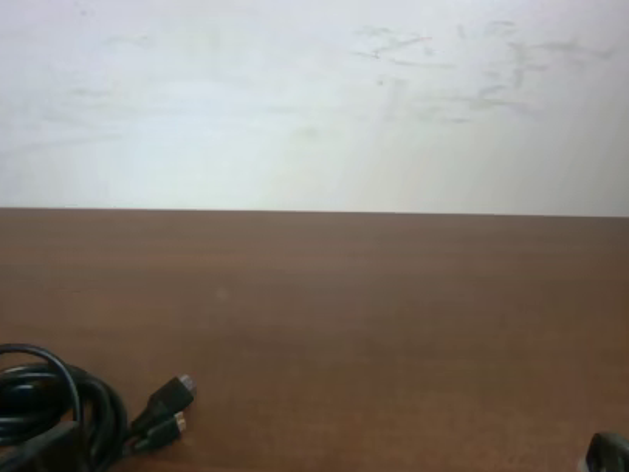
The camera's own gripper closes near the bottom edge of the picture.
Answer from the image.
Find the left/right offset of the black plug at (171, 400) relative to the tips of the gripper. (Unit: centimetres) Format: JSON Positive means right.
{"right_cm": -11.3}
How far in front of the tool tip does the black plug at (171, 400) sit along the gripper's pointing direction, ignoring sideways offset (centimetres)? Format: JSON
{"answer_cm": 19.2}
